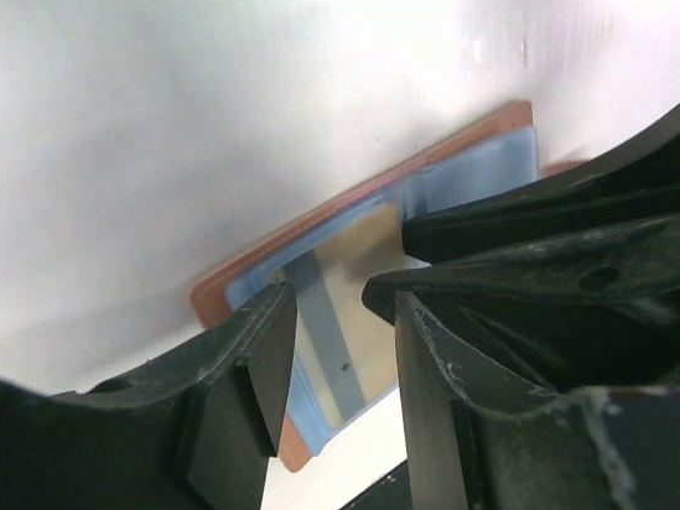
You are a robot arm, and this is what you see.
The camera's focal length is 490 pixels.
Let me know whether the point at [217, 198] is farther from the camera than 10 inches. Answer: no
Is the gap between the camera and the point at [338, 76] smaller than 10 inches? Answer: yes
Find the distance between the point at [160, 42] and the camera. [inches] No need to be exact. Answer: roughly 5 inches
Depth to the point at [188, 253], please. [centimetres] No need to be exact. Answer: roughly 15 centimetres
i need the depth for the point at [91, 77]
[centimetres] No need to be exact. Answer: roughly 12 centimetres
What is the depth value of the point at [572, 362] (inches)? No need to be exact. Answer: roughly 5 inches
